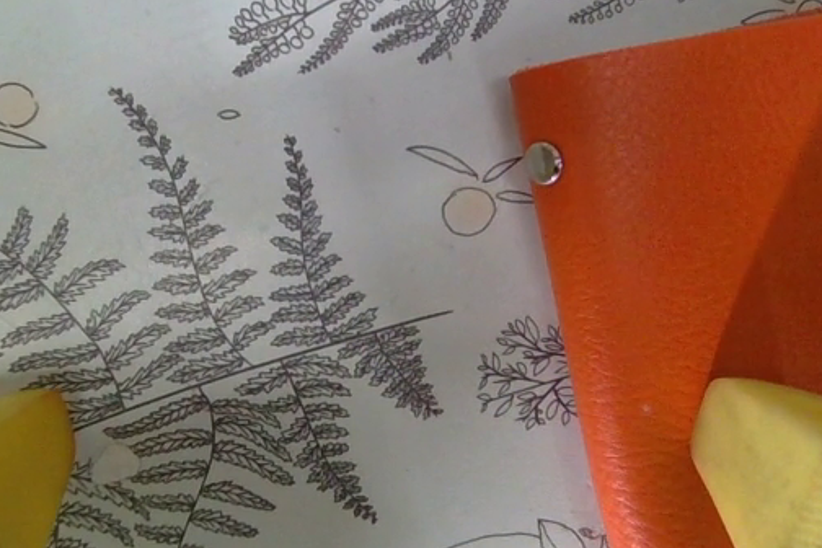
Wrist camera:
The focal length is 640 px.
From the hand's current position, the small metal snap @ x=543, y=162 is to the right.
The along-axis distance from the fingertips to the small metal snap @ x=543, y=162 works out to 0.015 m.
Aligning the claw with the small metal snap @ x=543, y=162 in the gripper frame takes 0.023 m right and 0.034 m up.
